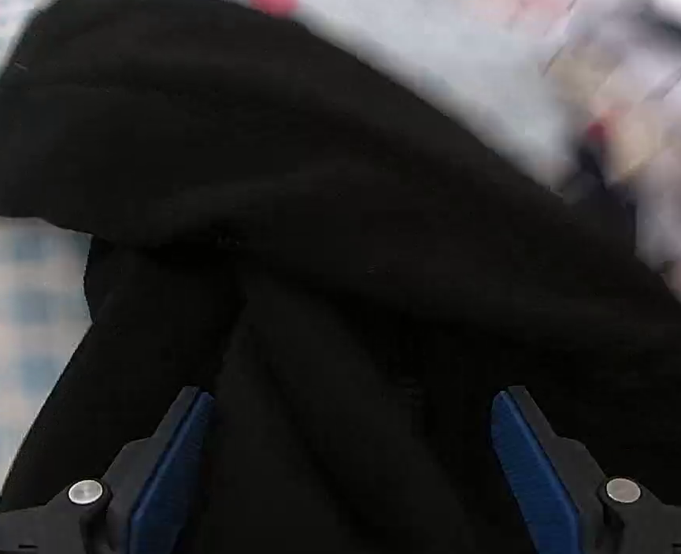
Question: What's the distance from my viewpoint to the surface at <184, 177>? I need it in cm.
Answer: Somewhere near 14.6 cm.

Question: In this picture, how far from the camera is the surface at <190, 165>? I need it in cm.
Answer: The surface at <190, 165> sits about 14.5 cm away.

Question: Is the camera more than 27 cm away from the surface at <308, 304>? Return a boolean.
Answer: False

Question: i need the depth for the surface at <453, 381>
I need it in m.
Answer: It's roughly 0.152 m from the lens.

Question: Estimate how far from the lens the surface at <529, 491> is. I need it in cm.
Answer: 8.7 cm, roughly.

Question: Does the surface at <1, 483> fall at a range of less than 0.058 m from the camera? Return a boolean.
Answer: False

